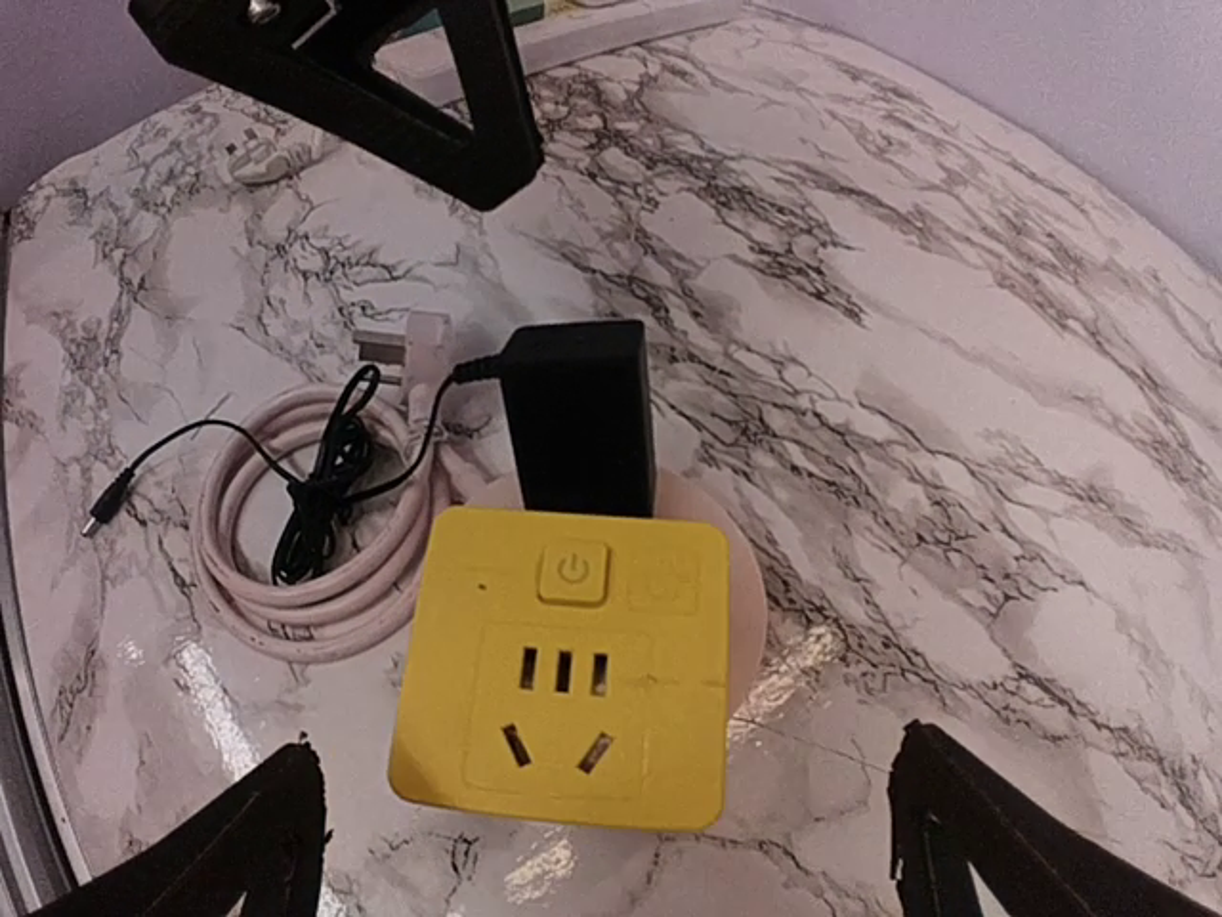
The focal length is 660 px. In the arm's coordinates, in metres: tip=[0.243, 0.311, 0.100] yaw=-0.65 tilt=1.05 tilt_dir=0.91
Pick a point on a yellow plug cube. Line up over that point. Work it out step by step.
Yellow plug cube: at (562, 698)
Going straight down, the gripper lands at: (602, 791)
Offset right in the image ≈ -0.006 m
Offset up in the image ≈ 0.017 m
Image right, in the arm's axes = (cos(yaw), sin(yaw)) = (cos(-0.65), sin(-0.65)) = (0.796, -0.605)
Image up, in the arm's axes = (-sin(yaw), cos(yaw)) = (0.605, 0.796)
Move = offset right × image right + offset up × image up = -0.006 × (0.796, -0.605) + 0.017 × (0.605, 0.796) = (0.006, 0.017) m
New position = tip + move = (0.243, 0.311) + (0.006, 0.017) = (0.249, 0.328) m
Distance to move = √(0.006² + 0.017²) = 0.018 m
Lined up before moving (within 0.02 m)? 0.018 < 0.02, so yes
